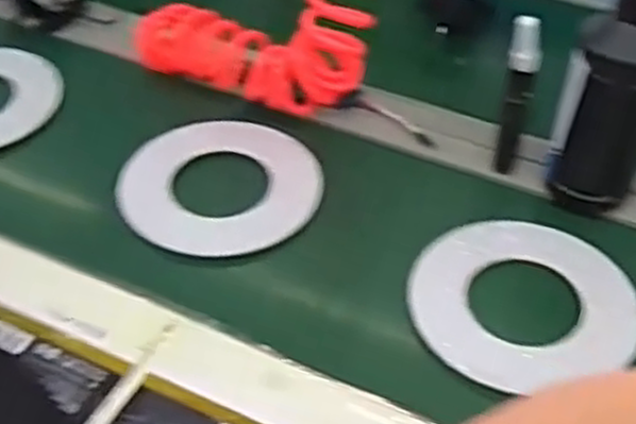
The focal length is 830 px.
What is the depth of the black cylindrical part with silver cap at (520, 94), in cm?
79.9
